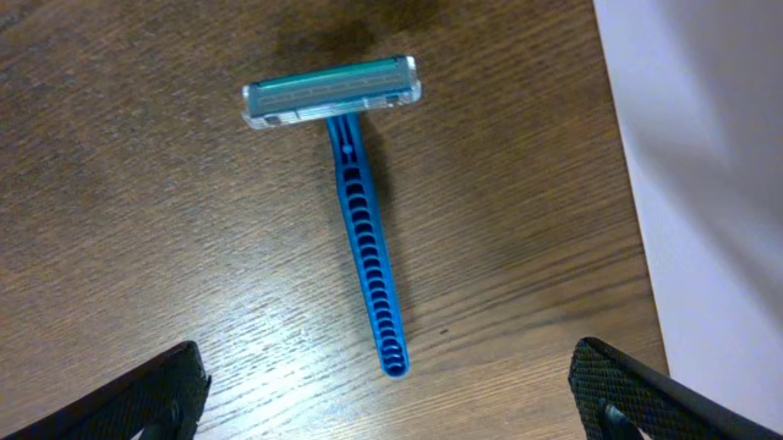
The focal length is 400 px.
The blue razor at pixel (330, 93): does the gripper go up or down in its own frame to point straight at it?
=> up
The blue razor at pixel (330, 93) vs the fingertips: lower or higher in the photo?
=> higher
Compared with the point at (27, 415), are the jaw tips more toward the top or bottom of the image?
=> top
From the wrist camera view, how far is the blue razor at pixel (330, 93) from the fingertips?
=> ~6.6 centimeters
